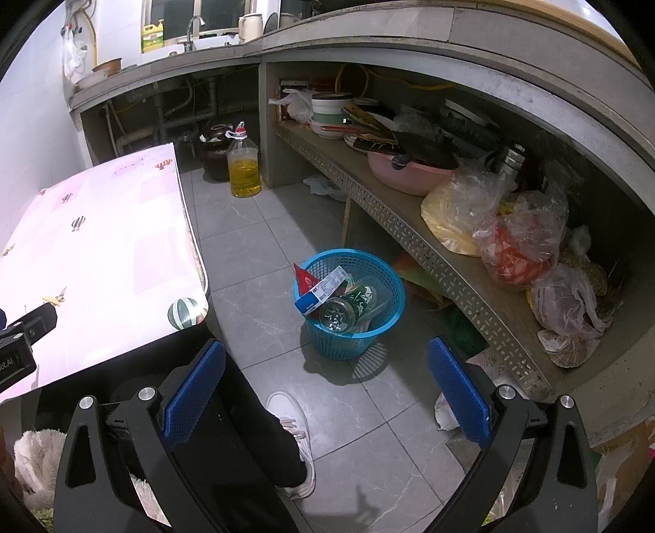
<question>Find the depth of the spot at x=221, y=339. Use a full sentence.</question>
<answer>From the lens, the spot at x=221, y=339 is about 674 millimeters away.</answer>
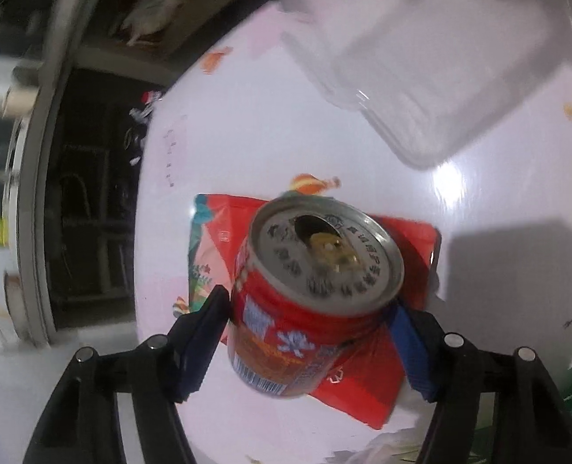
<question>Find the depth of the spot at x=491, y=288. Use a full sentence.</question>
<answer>From the lens, the spot at x=491, y=288 is about 101 millimeters away.</answer>
